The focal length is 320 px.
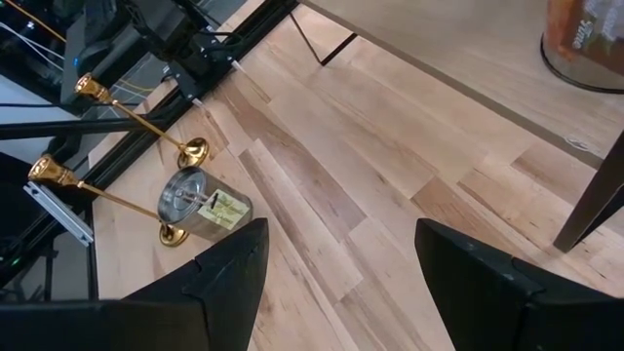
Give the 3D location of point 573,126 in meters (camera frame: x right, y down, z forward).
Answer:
(0.126, -0.025, 0.154)

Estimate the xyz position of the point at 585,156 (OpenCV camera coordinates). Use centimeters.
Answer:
(12.8, -0.9, 15.0)

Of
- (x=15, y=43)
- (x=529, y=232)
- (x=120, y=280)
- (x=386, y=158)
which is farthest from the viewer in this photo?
(x=15, y=43)

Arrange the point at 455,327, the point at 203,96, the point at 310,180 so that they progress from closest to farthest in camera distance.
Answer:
the point at 455,327 → the point at 310,180 → the point at 203,96

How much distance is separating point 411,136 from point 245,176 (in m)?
0.25

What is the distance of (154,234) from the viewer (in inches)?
20.06

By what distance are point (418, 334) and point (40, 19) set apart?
4.00 meters

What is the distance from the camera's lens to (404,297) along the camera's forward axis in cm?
29.4

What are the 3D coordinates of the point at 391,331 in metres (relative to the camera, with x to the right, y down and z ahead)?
(0.067, 0.141, 0.286)

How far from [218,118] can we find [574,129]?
0.53 meters

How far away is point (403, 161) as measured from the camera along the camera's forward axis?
361mm

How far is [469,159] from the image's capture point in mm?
325

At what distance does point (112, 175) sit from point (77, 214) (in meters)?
0.11

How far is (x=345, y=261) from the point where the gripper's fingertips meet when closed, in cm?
24.0

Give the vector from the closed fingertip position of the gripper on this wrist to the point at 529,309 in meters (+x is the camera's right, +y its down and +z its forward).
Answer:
(0.029, 0.006, -0.051)

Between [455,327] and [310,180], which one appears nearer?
[455,327]

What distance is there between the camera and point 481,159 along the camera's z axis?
32.0cm

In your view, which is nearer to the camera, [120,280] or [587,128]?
[587,128]

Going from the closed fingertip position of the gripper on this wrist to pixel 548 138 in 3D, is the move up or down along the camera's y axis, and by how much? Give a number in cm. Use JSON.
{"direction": "up", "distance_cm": 3.8}

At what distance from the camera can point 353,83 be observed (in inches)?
17.96

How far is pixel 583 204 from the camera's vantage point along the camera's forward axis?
0.17 metres

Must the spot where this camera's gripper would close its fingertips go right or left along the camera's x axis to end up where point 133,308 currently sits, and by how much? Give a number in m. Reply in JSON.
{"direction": "left", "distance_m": 0.033}

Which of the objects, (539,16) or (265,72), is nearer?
(539,16)

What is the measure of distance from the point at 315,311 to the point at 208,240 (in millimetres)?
200

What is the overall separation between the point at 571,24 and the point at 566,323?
13.7 cm

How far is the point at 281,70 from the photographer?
55.5 centimetres

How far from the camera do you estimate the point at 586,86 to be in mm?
159
